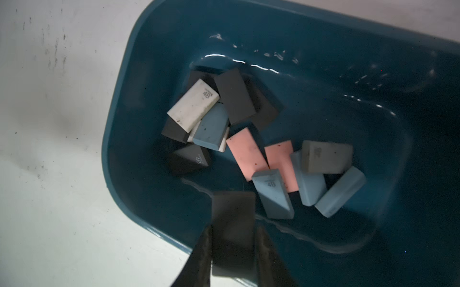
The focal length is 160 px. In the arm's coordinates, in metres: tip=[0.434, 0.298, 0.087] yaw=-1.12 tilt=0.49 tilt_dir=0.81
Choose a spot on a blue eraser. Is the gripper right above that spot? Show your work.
Blue eraser: pixel (310, 180)
Spot straight below the gripper: (232, 234)
Offset right in the image ≈ 0.058 m
Offset up in the image ≈ 0.020 m
Image right, in the arm's axes = (cos(yaw), sin(yaw)) = (cos(-1.12), sin(-1.12)) = (0.436, -0.900)
Image up, in the arm's axes = (-sin(yaw), cos(yaw)) = (0.900, 0.436)
Move = offset right × image right + offset up × image up = 0.058 × (0.436, -0.900) + 0.020 × (0.900, 0.436) = (0.043, -0.043) m
Goal = tip + move = (0.434, 0.298) + (0.043, -0.043) = (0.477, 0.255) m
Length of the move = √(0.043² + (-0.043)²) = 0.061 m
Lined up (within 0.02 m)? 0.061 ≥ 0.02, so no
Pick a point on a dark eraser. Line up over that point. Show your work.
Dark eraser: pixel (233, 94)
Spot straight below the gripper: (232, 234)
Offset right in the image ≈ -0.009 m
Offset up in the image ≈ 0.091 m
Image right, in the arm's axes = (cos(yaw), sin(yaw)) = (cos(-1.12), sin(-1.12)) = (0.436, -0.900)
Image up, in the arm's axes = (-sin(yaw), cos(yaw)) = (0.900, 0.436)
Move = offset right × image right + offset up × image up = -0.009 × (0.436, -0.900) + 0.091 × (0.900, 0.436) = (0.078, 0.048) m
Goal = tip + move = (0.434, 0.298) + (0.078, 0.048) = (0.512, 0.346) m
Length of the move = √(0.078² + 0.048²) = 0.092 m
Lined up to begin with (within 0.02 m)? 0.092 ≥ 0.02, so no
